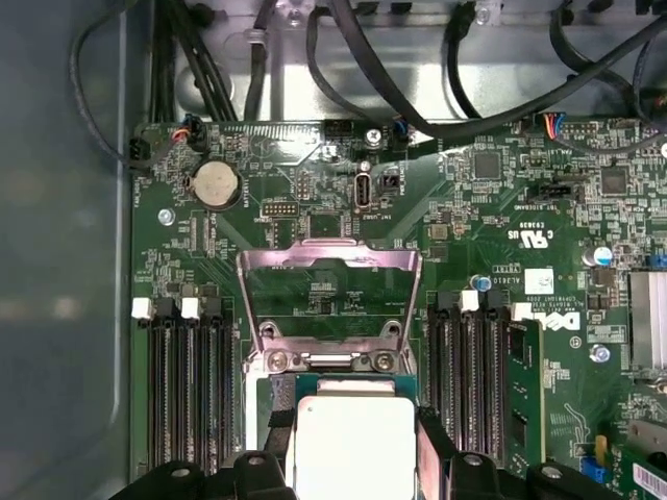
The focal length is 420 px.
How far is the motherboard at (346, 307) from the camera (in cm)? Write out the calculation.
Physical size ≈ 22.1 cm
Endpoints: (132, 306), (658, 309)
Apparent size = √((658 − 132)² + (309 − 306)²) = 526 px
Distance from the camera = focal length × physical size ÷ apparent size = 420 × 22.1 ÷ 526 = 17.6 cm
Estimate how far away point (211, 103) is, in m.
0.199
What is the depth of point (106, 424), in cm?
17.0
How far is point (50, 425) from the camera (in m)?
0.137
